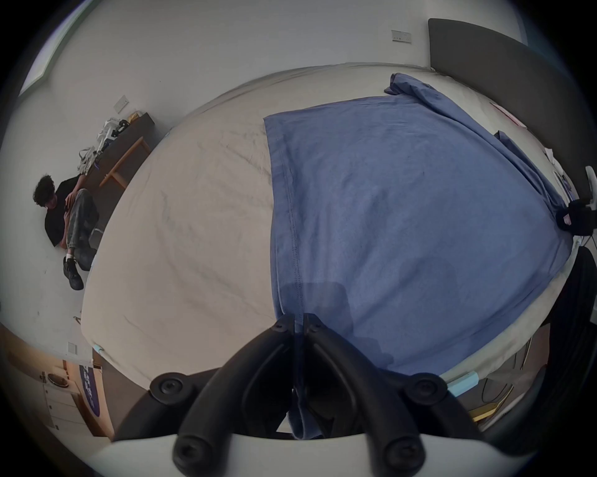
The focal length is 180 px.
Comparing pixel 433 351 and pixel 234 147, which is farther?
pixel 234 147

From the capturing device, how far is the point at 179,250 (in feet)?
0.737

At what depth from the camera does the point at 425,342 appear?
0.106 m

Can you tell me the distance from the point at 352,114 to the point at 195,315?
0.451 metres

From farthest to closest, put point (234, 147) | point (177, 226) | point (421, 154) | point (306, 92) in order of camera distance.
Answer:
point (306, 92)
point (234, 147)
point (177, 226)
point (421, 154)

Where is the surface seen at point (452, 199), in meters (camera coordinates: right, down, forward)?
(0.192, -0.050, 0.163)

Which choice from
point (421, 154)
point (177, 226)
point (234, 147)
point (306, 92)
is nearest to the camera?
point (421, 154)

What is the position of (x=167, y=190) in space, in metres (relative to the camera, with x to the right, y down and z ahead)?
(-0.315, -0.118, 0.337)

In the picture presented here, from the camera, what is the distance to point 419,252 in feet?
0.484

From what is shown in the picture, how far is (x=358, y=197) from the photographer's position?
0.631 feet

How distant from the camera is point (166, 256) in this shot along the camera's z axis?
22.6 cm

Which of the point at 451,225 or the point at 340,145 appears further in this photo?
the point at 340,145

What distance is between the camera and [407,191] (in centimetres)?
18.4

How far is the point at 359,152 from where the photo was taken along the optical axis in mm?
233

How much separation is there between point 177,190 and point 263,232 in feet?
0.886

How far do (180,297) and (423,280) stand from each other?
0.273m

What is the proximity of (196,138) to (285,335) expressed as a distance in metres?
0.663

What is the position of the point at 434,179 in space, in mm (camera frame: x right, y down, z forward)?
(183, -81, 183)

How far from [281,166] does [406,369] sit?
0.288 m

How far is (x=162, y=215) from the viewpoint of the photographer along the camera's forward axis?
28.7 centimetres

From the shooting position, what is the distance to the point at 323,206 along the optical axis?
0.199 m

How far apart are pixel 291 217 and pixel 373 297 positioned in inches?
4.75

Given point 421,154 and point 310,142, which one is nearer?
point 421,154
